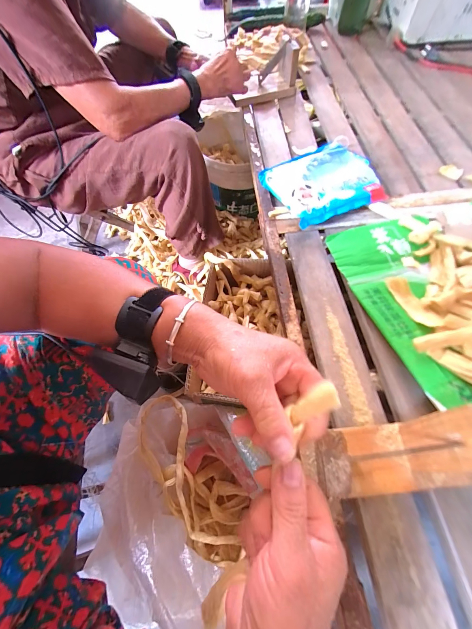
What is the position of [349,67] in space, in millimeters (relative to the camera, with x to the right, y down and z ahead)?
(293, -636, 662)

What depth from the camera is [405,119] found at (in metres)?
0.575

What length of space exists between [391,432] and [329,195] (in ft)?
1.253

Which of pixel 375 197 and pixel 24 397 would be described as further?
pixel 375 197

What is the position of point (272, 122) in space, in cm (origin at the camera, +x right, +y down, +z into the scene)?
(8.4, -44.1, 58.8)

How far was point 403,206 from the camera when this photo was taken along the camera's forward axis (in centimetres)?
47.2

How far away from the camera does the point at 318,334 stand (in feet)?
1.145

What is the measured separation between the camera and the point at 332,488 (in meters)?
0.234

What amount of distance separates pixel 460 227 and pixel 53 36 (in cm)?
66.3

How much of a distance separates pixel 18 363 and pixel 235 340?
10.31 inches

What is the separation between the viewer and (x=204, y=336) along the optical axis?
0.212 meters

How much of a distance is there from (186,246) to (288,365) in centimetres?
54.9

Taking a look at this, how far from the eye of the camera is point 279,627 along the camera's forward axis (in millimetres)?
138

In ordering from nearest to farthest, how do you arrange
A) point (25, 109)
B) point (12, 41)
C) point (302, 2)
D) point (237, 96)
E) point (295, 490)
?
point (295, 490)
point (12, 41)
point (25, 109)
point (237, 96)
point (302, 2)

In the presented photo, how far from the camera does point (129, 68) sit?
26.99 inches

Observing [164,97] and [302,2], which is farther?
[302,2]

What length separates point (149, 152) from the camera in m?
0.450

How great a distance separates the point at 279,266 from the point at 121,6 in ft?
2.171

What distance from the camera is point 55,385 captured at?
0.311m

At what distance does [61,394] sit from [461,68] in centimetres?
111.2

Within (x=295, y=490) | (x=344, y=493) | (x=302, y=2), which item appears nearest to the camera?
(x=295, y=490)

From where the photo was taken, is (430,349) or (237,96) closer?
(430,349)

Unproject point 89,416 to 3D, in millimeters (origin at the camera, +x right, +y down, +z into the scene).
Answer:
(-212, 147, 370)
